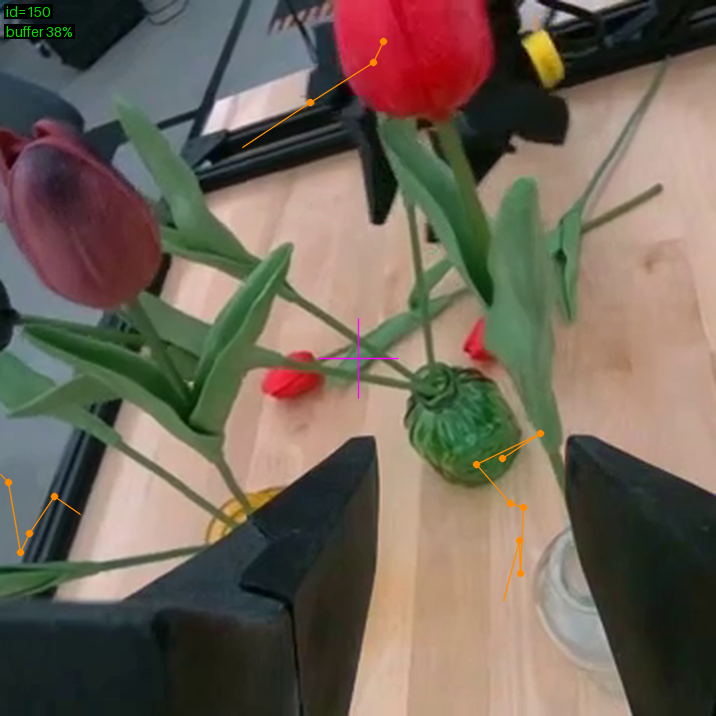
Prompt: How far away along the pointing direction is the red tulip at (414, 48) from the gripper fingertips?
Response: About 0.062 metres along the axis.

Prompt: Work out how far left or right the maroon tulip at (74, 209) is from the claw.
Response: Roughly 0.088 metres to the left.

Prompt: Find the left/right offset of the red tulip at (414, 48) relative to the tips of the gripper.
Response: Estimate: 0.009 metres to the left.

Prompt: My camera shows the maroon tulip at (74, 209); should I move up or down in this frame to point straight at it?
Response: Up, in the camera frame.

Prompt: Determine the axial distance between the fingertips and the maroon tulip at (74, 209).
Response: About 0.055 metres, forward only.

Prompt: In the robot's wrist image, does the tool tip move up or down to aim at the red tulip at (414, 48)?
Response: Nudge it up.

